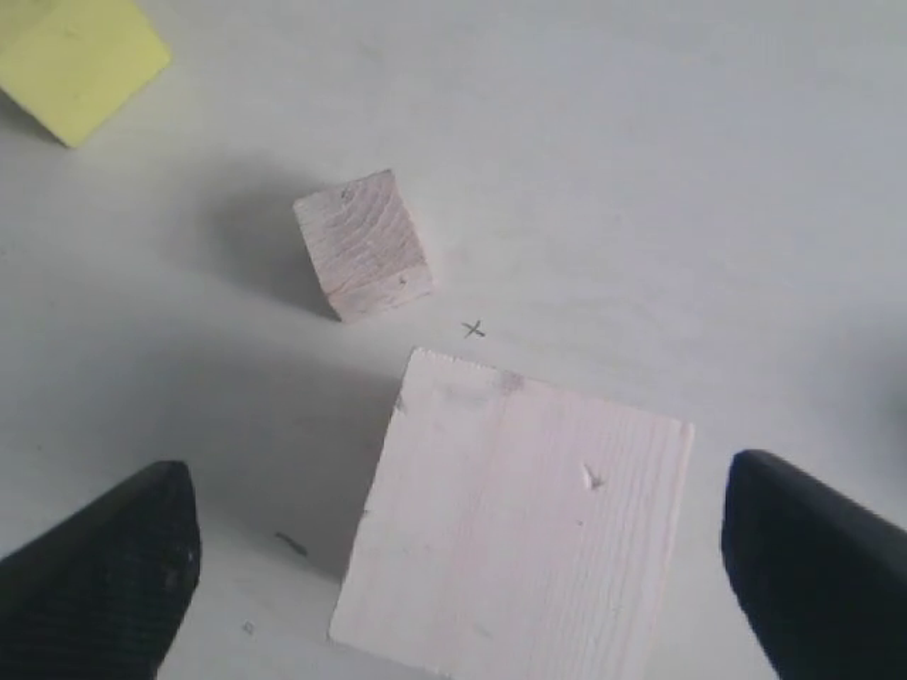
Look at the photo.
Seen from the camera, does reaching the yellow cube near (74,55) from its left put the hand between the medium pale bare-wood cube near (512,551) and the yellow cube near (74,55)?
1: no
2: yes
1: no

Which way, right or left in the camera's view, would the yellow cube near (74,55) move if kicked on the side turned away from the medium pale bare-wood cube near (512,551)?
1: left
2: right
2: right

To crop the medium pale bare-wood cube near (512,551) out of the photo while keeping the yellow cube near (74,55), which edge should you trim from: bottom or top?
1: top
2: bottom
2: bottom

